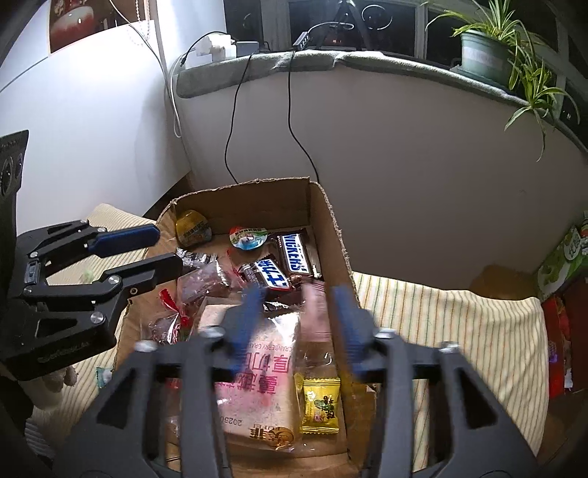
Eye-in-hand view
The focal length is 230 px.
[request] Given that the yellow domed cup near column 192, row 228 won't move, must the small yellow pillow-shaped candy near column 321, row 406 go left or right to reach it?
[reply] Left.
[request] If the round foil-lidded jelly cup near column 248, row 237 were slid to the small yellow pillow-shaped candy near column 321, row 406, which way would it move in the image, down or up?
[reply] Down.
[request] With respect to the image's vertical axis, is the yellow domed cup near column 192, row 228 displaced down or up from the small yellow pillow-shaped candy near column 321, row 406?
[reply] Up.
